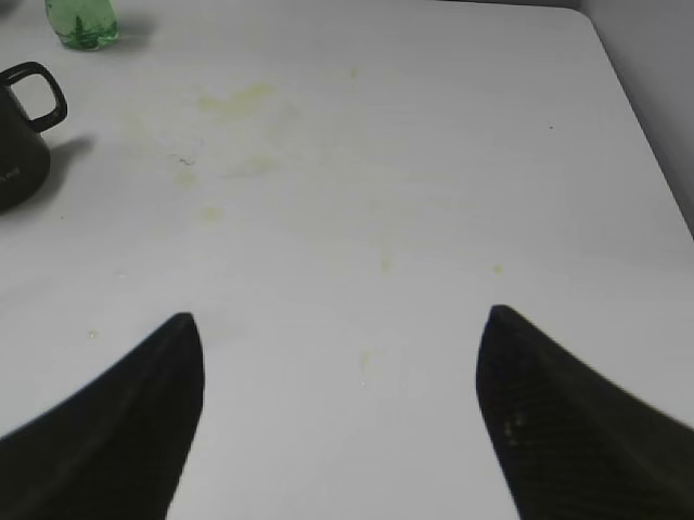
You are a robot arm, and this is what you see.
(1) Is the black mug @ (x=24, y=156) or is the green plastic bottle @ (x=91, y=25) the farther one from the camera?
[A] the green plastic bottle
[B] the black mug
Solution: [A]
